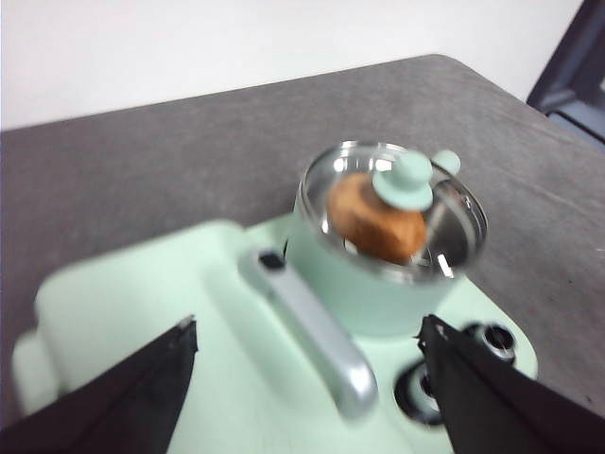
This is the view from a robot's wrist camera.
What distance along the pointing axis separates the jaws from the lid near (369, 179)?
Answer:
approx. 25.1cm
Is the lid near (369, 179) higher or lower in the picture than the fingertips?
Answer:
higher
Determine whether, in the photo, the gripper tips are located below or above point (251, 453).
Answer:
above
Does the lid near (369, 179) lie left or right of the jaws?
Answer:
right
